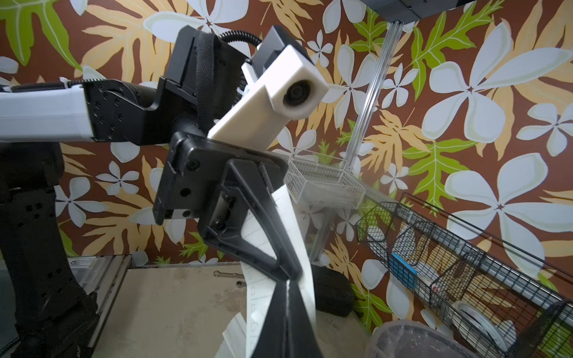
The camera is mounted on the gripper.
Q: What's the range from the camera to the spot at pixel <377, 164>? Write numbers in words.
A: twenty-nine inches
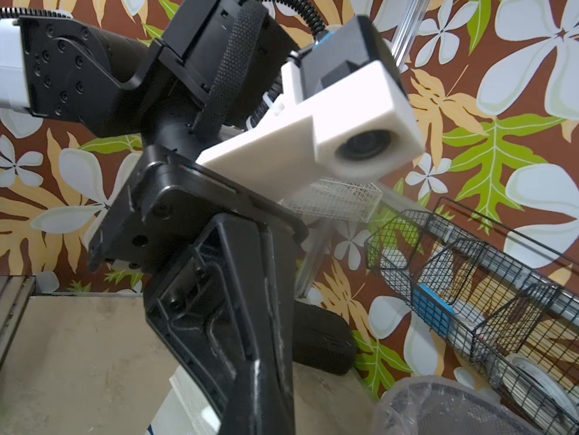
Q: What's the range from the camera to the spot at pixel <463, 184>? Write numbers in words.
A: twenty-five inches
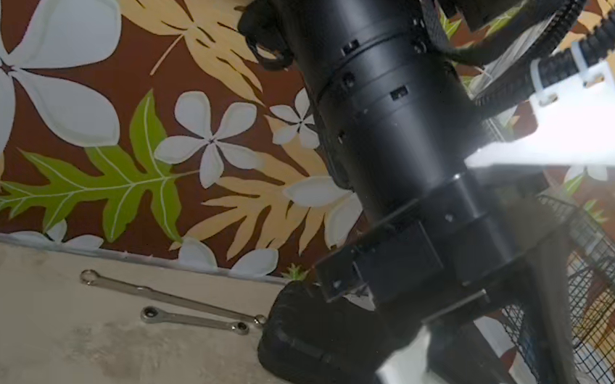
Q: What's the range from the camera to the spot at pixel <9, 57>? Write numbers in words.
A: twenty-five inches
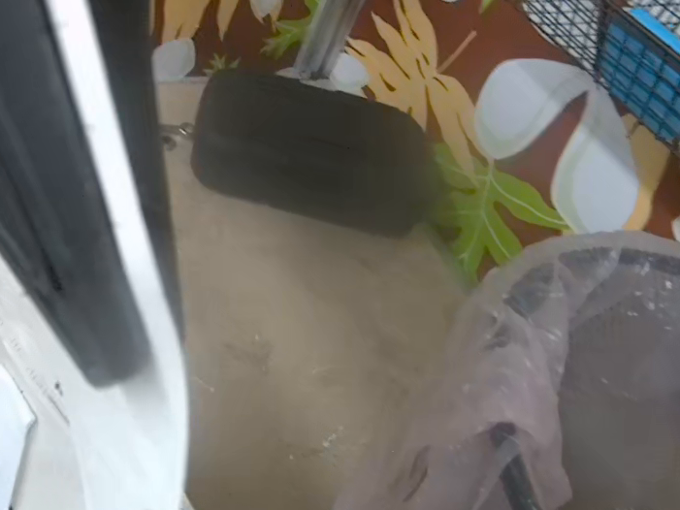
Q: What's the range from the camera to the spot at pixel <370, 25>? Write numbers in words.
A: thirty-four inches
